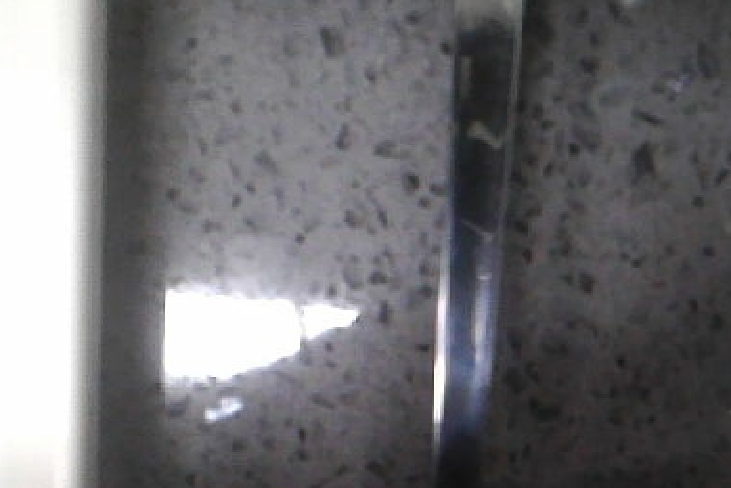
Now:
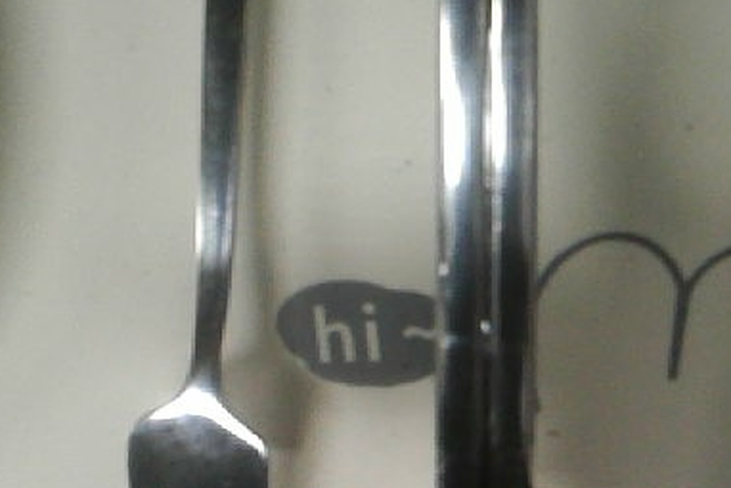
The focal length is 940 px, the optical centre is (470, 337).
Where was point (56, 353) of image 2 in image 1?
out of view
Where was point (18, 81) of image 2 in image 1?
out of view
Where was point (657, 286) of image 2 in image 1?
out of view
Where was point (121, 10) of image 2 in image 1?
out of view
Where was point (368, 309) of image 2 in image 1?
out of view
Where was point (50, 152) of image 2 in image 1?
out of view
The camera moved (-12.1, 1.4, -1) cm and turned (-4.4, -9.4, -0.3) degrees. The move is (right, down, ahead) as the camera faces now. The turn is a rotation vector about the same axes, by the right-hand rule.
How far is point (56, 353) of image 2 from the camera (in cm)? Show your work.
Match in image 1: out of view, so can't triangulate
Estimated depth: about 16.9 cm
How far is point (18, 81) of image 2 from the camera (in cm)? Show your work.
Match in image 1: out of view, so can't triangulate
Estimated depth: about 15.5 cm
